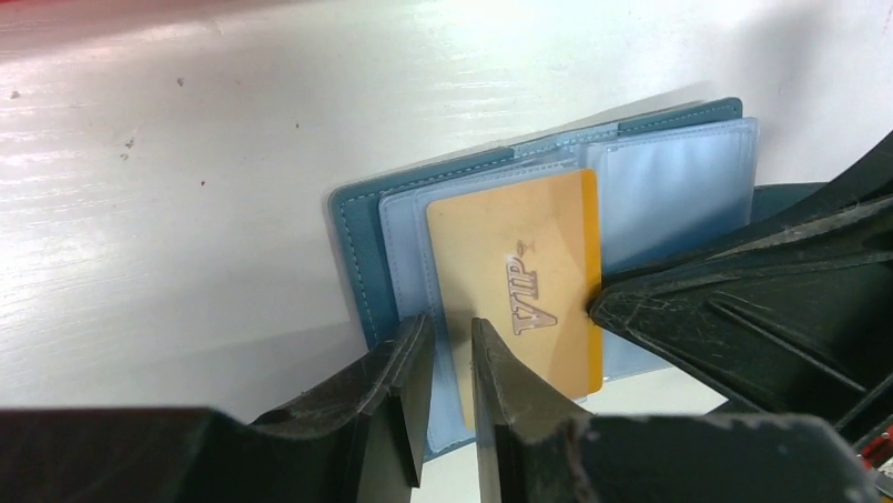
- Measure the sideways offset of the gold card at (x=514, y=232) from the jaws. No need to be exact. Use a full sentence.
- Centering the tool tip on the gold card calls for a sideways translation of 2 centimetres to the right.
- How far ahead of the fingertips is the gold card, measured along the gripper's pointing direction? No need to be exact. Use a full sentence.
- The gripper's remaining advance to be level with the gold card is 2 centimetres.
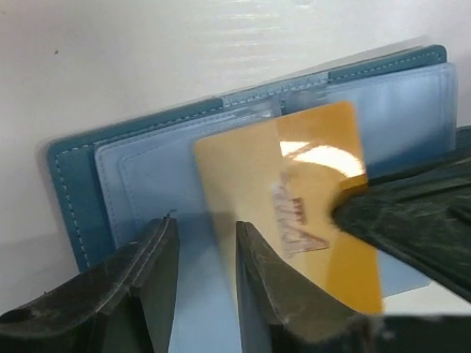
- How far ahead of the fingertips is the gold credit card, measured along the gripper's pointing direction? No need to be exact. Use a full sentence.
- The gripper's remaining advance to be level with the gold credit card is 2 centimetres.
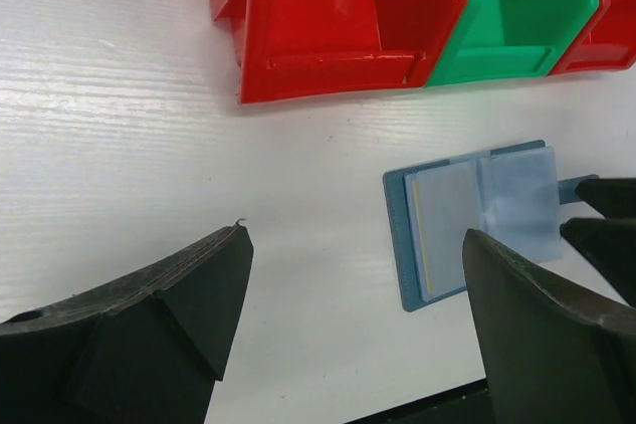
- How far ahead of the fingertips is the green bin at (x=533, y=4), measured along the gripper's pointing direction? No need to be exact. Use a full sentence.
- The gripper's remaining advance to be level with the green bin is 24 centimetres.
